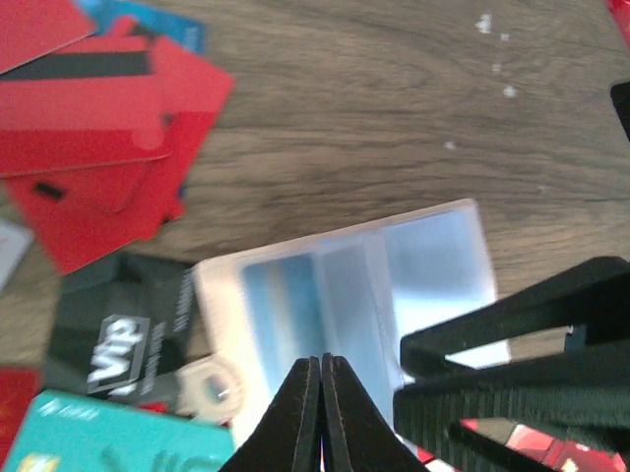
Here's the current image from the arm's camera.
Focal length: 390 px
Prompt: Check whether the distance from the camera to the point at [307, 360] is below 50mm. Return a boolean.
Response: false

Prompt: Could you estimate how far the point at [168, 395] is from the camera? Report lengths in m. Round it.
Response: 0.16m

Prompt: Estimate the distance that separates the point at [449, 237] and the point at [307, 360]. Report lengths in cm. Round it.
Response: 15cm

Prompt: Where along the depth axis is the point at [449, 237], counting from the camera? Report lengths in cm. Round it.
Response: 21cm

